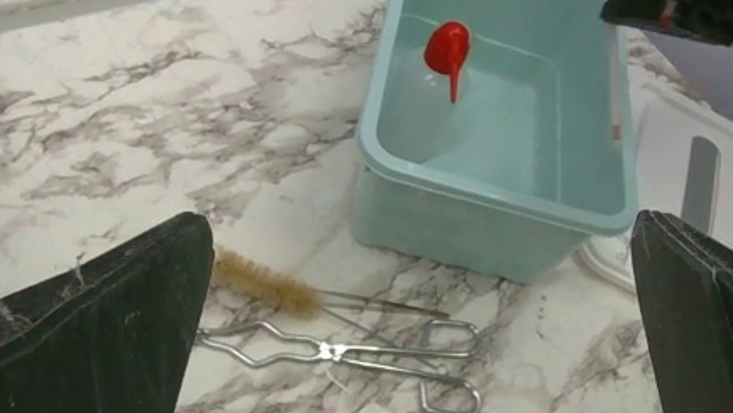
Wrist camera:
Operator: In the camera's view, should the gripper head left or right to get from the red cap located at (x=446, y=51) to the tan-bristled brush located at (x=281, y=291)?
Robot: Left
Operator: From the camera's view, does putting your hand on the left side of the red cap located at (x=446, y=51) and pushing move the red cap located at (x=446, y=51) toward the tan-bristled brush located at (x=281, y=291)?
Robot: No
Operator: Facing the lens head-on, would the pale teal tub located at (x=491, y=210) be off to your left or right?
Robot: Left
